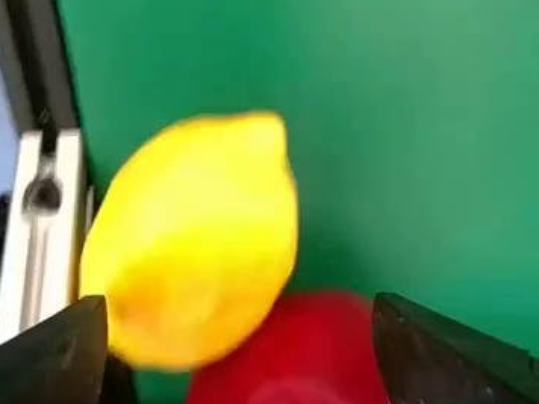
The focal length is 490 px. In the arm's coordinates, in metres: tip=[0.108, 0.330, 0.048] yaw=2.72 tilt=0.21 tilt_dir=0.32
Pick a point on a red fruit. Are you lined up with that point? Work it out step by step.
Red fruit: pixel (289, 394)
Going straight down, the gripper lands at: (248, 301)
Error right in the image ~ 0.011 m
Error up in the image ~ -0.020 m
Image right, in the arm's axes = (cos(yaw), sin(yaw)) = (cos(2.72), sin(2.72)) = (-0.912, 0.409)
Image up, in the arm's axes = (-sin(yaw), cos(yaw)) = (-0.409, -0.912)
Move = error right * image right + error up * image up = 0.011 * (-0.912, 0.409) + (-0.020) * (-0.409, -0.912) = (-0.002, 0.023) m
Goal = tip + move = (0.108, 0.330) + (-0.002, 0.023) = (0.106, 0.353) m
Length of the move = sqrt((-0.002)**2 + 0.023**2) = 0.023 m
Lined up (within 0.02 m)? 0.023 >= 0.02, so no
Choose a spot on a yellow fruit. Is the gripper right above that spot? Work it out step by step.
Yellow fruit: pixel (190, 247)
Going straight down, the gripper lands at: (248, 301)
Error right in the image ~ -0.013 m
Error up in the image ~ 0.015 m
Image right, in the arm's axes = (cos(yaw), sin(yaw)) = (cos(2.72), sin(2.72)) = (-0.912, 0.409)
Image up, in the arm's axes = (-sin(yaw), cos(yaw)) = (-0.409, -0.912)
Move = error right * image right + error up * image up = -0.013 * (-0.912, 0.409) + 0.015 * (-0.409, -0.912) = (0.006, -0.019) m
Goal = tip + move = (0.108, 0.330) + (0.006, -0.019) = (0.114, 0.311) m
Length of the move = sqrt(0.006**2 + (-0.019)**2) = 0.01992 m
Lined up (within 0.02 m)? 0.01992 < 0.02, so yes
